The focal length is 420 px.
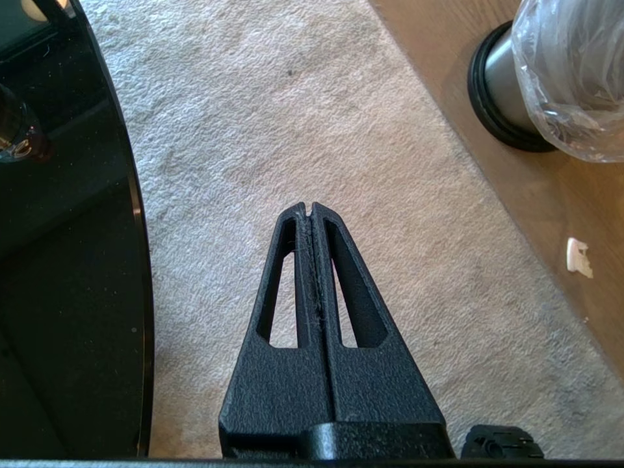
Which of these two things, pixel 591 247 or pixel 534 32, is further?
pixel 591 247

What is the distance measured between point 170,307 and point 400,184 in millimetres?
416

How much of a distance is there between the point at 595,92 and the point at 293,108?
1.327 feet

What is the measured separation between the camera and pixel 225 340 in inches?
25.58

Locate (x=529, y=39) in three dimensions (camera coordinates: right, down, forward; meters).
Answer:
(0.276, -0.249, 0.579)

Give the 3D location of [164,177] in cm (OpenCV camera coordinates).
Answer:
(-23.8, -8.9, 66.8)

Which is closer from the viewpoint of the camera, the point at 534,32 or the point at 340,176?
the point at 534,32

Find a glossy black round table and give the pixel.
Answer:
[19,259]

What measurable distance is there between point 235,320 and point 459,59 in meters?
0.581

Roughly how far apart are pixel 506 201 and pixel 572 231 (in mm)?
121

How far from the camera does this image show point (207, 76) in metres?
0.695

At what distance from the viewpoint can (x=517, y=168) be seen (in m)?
0.744

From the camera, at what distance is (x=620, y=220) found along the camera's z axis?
0.756 meters

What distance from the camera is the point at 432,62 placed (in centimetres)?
75.3

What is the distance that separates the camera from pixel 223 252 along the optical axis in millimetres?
665

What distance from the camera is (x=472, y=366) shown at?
0.690 meters

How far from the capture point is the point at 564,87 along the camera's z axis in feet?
1.845
